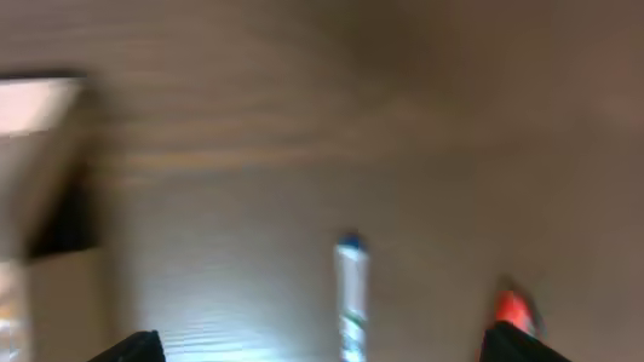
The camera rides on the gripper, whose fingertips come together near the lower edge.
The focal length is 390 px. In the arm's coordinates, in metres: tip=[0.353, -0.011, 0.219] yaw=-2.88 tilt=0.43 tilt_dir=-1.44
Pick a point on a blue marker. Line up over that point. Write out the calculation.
Blue marker: at (350, 248)
Where the gripper would land: (300, 257)
Gap right in the image: about 0.040 m
Gap up in the image: about 0.008 m
Image right, in the arm's axes = (cos(yaw), sin(yaw)) = (cos(-2.88), sin(-2.88)) = (-0.966, -0.259)
Image up, in the arm's axes = (-sin(yaw), cos(yaw)) = (0.259, -0.966)
Move = gap right * image right + gap up * image up = 0.040 * (-0.966, -0.259) + 0.008 * (0.259, -0.966) = (-0.037, -0.018) m
Target = tip + move = (0.353, -0.011) + (-0.037, -0.018) = (0.316, -0.029) m
Length of the move = sqrt((-0.037)^2 + (-0.018)^2) = 0.041 m
Lined up before the move (within 0.02 m)? 0.041 >= 0.02, so no
